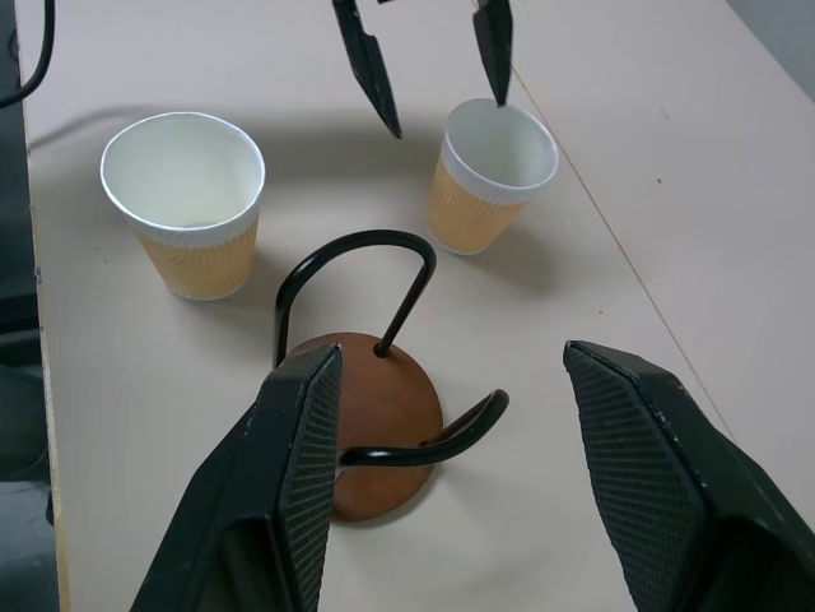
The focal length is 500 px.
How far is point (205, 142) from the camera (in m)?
0.27
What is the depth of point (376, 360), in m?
0.30
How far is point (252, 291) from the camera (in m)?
0.32
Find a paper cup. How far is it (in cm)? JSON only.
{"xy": [182, 172], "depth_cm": 28.4}
